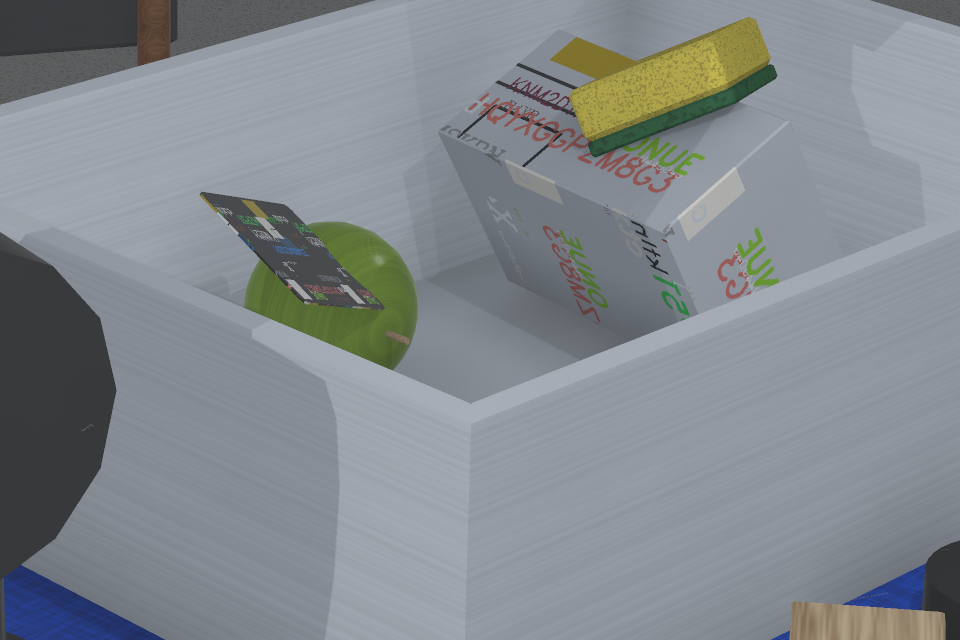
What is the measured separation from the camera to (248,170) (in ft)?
4.456

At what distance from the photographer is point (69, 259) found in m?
1.148

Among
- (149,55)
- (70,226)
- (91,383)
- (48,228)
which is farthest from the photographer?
(149,55)

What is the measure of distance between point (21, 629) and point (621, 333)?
0.999 ft

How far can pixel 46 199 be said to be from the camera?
4.228ft

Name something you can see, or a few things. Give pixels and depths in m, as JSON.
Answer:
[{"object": "box", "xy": [635, 200], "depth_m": 1.306}]

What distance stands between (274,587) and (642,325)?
0.280 m

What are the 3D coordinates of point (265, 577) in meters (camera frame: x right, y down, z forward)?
(-0.066, 0.079, 1.120)

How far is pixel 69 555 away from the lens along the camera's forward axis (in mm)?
1190

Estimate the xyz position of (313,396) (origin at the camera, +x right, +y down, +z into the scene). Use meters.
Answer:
(-0.049, 0.023, 1.081)

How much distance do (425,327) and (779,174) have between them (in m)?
0.165

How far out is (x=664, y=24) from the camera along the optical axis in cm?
148.0

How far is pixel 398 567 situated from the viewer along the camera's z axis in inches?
42.28

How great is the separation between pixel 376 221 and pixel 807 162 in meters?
0.174

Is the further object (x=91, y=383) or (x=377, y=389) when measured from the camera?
(x=377, y=389)

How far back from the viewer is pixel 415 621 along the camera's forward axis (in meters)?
1.075

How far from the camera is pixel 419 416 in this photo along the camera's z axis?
1.050m

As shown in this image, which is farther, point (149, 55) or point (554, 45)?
point (149, 55)
